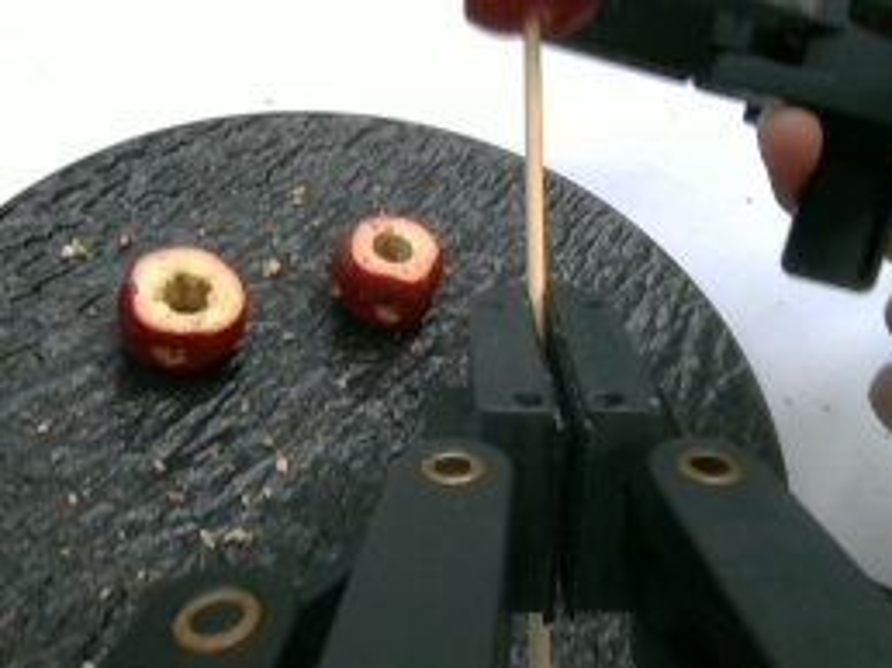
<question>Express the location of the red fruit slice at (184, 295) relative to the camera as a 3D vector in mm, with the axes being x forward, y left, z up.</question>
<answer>(182, 66, 2)</answer>
